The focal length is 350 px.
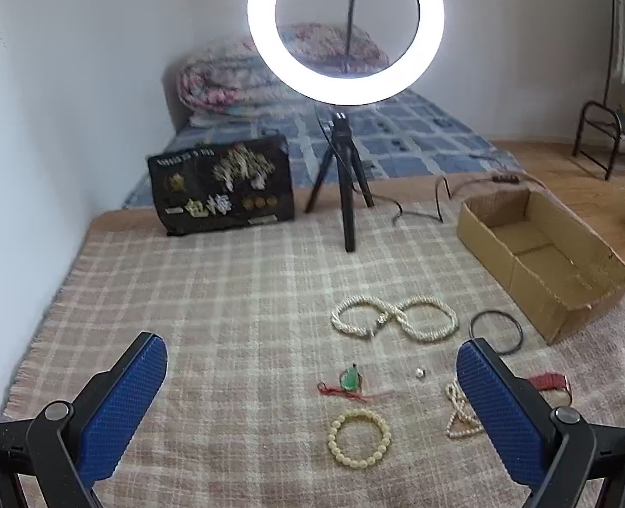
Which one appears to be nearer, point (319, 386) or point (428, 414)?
point (428, 414)

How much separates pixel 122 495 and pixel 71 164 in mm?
572

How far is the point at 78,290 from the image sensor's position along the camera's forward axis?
0.47 metres

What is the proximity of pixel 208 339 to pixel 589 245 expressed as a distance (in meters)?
0.56

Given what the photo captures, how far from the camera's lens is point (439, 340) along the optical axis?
0.38 meters

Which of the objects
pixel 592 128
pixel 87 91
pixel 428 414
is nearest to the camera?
pixel 428 414

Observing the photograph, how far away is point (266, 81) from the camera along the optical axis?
1.09m

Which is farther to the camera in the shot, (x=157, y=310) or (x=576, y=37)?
(x=576, y=37)

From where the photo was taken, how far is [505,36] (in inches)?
56.06

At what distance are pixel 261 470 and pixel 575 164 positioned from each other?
7.009ft

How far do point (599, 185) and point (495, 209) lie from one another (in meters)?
1.48

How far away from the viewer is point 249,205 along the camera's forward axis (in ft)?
1.87

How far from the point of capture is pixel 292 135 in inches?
39.45

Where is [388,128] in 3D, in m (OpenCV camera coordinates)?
(0.240, -0.390, 1.031)

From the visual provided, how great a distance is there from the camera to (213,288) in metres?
0.47

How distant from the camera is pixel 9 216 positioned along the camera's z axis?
0.37 meters

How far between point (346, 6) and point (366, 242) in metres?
1.39

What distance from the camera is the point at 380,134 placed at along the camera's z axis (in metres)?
0.99

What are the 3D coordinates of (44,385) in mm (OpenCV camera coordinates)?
(-338, 172, 324)

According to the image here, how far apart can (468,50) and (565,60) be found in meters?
0.73

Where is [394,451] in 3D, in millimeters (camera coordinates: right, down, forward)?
(75, 182, 280)

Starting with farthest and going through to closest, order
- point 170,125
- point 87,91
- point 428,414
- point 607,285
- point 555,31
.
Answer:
point 555,31 → point 170,125 → point 87,91 → point 607,285 → point 428,414

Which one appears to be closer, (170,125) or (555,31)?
(170,125)
